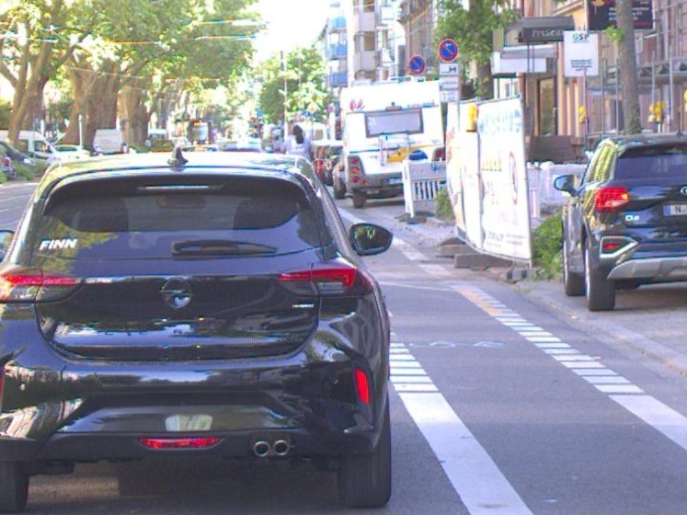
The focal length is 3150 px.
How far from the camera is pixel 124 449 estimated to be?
11851 mm

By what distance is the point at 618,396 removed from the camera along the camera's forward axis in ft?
60.8

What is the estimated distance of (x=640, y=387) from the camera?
1930 centimetres

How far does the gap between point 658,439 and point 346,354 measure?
4480mm

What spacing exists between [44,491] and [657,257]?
1512cm

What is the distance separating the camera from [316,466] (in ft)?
40.3

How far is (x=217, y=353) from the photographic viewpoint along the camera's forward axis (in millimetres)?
11955

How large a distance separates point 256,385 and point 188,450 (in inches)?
13.7

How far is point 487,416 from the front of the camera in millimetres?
17050

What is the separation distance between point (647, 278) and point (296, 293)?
15585mm

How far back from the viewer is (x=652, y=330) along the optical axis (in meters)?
25.2

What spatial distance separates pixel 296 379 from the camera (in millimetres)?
11793

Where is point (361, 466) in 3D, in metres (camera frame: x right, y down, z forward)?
(0.07, 0.79, 11.97)

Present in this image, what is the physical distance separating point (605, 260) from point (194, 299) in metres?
17.2

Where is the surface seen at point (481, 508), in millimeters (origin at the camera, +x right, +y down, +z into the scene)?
(572, 1029, 13084)

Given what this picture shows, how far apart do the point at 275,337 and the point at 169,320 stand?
40 cm

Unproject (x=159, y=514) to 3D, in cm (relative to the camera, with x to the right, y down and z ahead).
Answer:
(-75, 103, 1278)

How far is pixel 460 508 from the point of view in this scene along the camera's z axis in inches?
517
